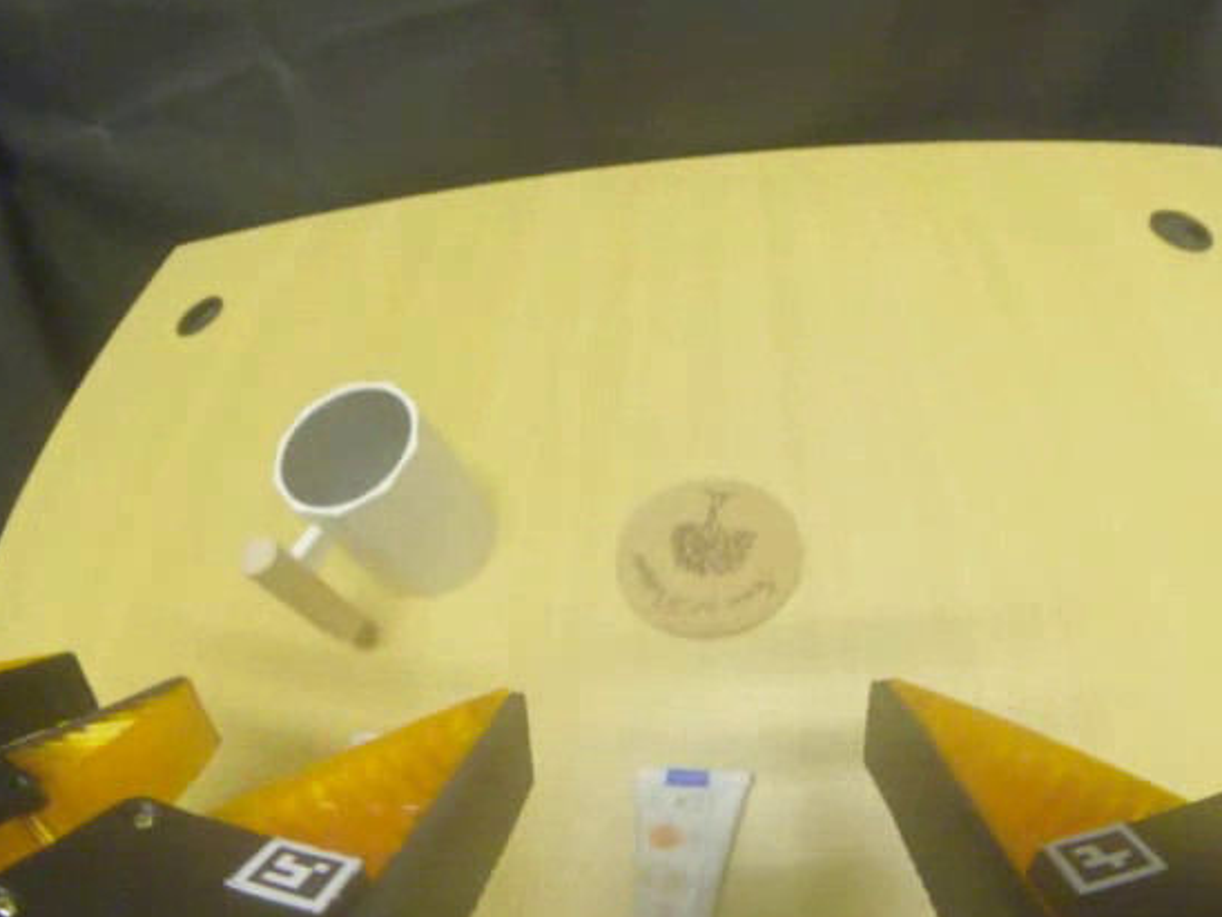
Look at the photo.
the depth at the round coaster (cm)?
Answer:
35.8cm
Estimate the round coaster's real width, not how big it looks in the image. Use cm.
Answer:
8.9cm
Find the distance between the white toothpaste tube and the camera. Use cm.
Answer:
28.1cm
